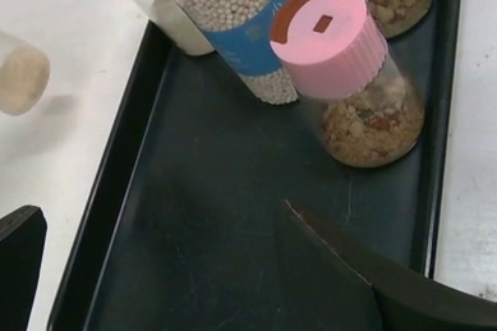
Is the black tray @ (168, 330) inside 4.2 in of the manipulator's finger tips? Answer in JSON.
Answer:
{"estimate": false}
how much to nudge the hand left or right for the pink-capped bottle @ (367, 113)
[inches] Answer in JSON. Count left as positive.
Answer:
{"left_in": -4.1}
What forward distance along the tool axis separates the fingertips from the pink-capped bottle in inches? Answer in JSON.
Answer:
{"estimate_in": 3.9}
